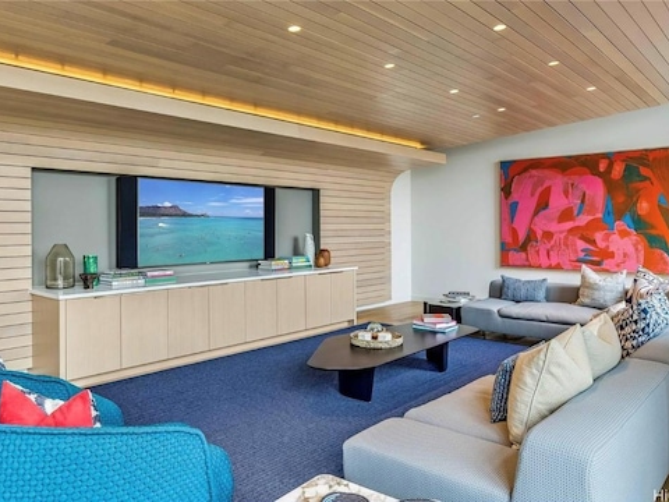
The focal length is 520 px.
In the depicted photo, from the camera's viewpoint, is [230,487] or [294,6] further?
[294,6]

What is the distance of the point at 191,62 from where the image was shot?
3.57 metres

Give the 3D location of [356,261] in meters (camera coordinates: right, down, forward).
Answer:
(0.31, 0.15, 7.58)

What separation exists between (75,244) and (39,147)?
2.97 ft

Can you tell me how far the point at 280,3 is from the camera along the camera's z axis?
9.08 ft

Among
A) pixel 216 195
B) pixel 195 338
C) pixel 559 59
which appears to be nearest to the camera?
pixel 559 59

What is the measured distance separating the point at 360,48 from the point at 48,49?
2031 mm

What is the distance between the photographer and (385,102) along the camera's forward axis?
4.98 metres

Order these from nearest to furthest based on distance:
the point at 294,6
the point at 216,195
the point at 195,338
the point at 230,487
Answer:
1. the point at 230,487
2. the point at 294,6
3. the point at 195,338
4. the point at 216,195

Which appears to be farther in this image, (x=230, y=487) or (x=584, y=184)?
(x=584, y=184)

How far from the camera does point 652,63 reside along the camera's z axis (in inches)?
172

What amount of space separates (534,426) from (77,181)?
13.9 ft

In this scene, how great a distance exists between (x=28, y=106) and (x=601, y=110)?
562 cm

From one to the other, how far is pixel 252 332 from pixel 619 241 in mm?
4764

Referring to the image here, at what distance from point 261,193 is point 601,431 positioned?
4915 mm

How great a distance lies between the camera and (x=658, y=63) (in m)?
4.40

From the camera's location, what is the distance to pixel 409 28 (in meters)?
3.24

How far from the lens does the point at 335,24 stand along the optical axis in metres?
3.10

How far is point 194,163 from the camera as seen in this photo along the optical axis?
5.36 meters

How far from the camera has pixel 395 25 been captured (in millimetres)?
3180

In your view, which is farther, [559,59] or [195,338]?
[195,338]

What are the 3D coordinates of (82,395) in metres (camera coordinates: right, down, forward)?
(-0.74, 0.43, 1.49)

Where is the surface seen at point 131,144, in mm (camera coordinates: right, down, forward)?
(-1924, -1010, 4787)
